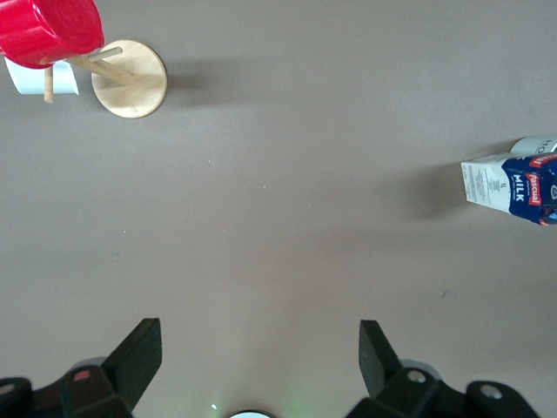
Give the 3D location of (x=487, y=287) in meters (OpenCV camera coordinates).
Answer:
(0.389, 0.141, 0.630)

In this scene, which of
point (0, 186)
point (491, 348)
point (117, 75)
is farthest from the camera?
point (491, 348)

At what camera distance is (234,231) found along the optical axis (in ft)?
2.010

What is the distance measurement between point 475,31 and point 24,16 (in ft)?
1.996

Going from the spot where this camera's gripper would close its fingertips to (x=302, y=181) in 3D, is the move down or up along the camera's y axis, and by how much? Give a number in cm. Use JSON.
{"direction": "up", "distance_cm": 11.7}

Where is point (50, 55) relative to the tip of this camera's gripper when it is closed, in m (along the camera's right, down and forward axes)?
(-0.202, -0.208, 0.145)

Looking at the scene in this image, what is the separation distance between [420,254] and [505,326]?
0.227 metres

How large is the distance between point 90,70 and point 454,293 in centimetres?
70.6

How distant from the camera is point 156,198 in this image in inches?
23.72

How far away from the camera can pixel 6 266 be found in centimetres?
63.0

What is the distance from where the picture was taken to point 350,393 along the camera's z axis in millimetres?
674

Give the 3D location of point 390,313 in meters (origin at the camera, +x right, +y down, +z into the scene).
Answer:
(0.208, 0.193, 0.641)

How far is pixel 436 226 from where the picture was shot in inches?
23.94

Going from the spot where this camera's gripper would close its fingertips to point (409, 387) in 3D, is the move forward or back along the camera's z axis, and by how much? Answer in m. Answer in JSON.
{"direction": "back", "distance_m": 0.064}

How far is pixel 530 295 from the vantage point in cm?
63.2

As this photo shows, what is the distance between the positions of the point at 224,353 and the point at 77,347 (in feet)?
0.963

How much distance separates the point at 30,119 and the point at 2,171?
0.109 metres

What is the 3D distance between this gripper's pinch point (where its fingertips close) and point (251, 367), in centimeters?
55.9

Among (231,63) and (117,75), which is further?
(231,63)

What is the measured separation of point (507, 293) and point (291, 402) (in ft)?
1.550

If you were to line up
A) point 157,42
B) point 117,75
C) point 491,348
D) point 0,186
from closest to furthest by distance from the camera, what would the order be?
point 117,75 < point 157,42 < point 0,186 < point 491,348

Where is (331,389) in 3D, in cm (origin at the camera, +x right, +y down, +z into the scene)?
(10.0, 35.5, 67.3)

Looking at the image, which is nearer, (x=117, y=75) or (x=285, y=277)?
(x=117, y=75)

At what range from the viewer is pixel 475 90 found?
563 mm

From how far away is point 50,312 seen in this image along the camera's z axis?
64.8 centimetres

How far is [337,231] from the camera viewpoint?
0.611 meters

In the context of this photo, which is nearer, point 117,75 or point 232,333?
point 117,75
